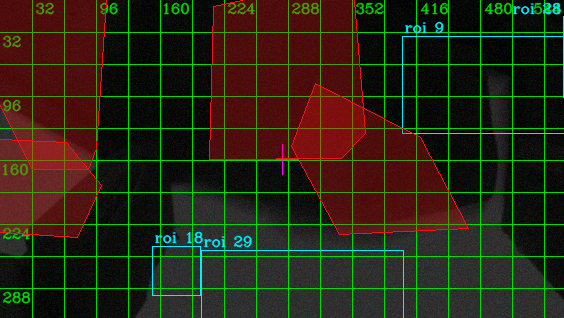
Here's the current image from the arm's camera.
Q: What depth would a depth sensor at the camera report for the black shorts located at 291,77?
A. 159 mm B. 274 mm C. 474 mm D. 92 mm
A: A
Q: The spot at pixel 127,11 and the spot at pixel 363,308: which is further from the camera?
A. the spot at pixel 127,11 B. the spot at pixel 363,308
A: A
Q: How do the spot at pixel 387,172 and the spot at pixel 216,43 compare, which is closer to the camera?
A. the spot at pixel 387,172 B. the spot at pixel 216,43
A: A
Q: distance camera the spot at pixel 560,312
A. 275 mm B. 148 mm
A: B
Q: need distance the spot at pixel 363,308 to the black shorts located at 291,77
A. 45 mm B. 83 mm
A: B
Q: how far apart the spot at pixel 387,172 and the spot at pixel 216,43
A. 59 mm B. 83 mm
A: B
